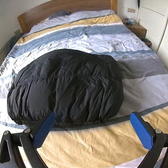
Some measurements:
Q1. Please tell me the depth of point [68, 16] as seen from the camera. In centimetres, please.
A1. 104.5 cm.

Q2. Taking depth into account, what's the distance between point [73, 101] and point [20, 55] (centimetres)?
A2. 93.5 cm.

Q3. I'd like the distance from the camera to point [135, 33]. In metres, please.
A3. 1.128 m.

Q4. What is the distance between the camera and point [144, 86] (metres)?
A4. 0.372 m.

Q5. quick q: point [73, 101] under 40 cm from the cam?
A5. Yes.

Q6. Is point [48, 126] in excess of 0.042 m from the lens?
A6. Yes.

